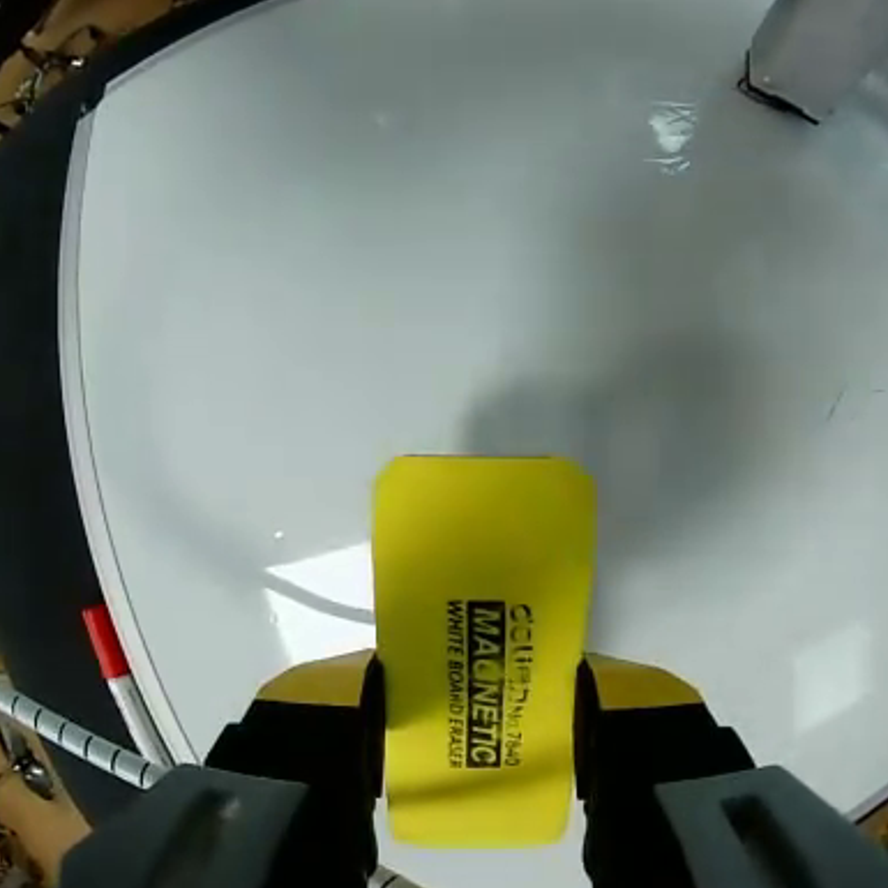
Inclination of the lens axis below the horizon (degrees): 85 degrees
